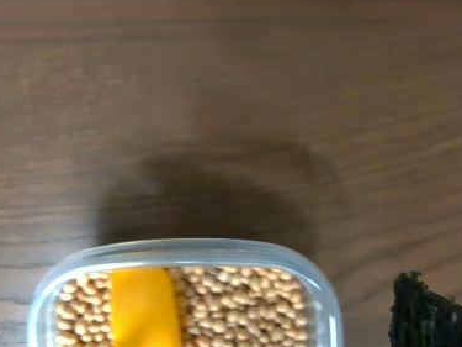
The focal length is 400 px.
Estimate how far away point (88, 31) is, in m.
0.255
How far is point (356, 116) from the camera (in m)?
0.255
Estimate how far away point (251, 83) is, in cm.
25.5
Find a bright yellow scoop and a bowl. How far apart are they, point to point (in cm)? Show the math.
Bright yellow scoop: at (144, 316), depth ≈ 19.6 cm
Bowl: at (174, 252), depth ≈ 20.1 cm
Offset across the image ≈ 3.4 cm
Depth offset = 20.1 − 19.6 = 0.5 cm
Distance = √(offset across the image² + depth offset²) = √(3.4² + 0.5²) = 3.4 cm
